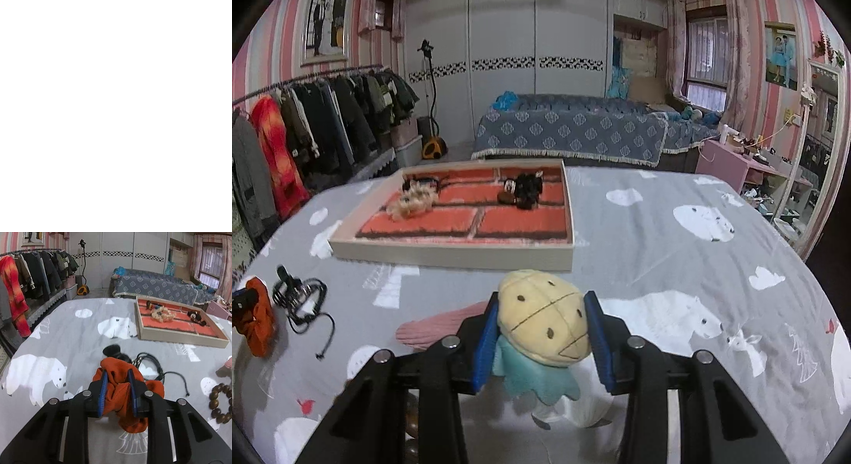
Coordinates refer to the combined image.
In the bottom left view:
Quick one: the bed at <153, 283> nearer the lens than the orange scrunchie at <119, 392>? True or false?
False.
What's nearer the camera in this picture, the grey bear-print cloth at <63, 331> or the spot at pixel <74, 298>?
The grey bear-print cloth at <63, 331>, I think.
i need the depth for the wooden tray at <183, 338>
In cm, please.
Around 24.4 centimetres.
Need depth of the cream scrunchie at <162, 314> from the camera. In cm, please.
Depth: 32.2 centimetres.
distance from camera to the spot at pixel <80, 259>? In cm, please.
I'd estimate 239.1 centimetres.
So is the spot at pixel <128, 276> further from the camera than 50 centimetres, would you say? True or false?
True.
